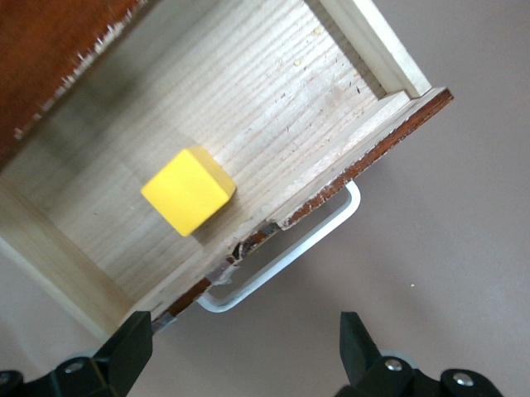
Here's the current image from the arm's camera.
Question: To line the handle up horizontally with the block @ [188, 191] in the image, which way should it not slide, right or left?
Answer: right

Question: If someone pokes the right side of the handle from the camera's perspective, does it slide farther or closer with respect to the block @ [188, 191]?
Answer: closer

